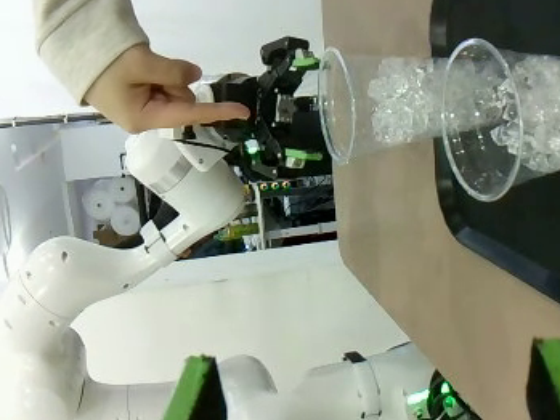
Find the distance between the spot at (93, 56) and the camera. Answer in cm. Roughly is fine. 45 centimeters
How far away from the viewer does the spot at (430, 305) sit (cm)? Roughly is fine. 67 centimeters
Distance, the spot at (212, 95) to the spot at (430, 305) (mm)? 353 millimeters
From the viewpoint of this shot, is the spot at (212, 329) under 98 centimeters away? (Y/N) N
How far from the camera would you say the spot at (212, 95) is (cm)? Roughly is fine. 61 centimeters
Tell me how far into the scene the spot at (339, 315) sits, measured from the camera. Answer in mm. 2030 millimeters
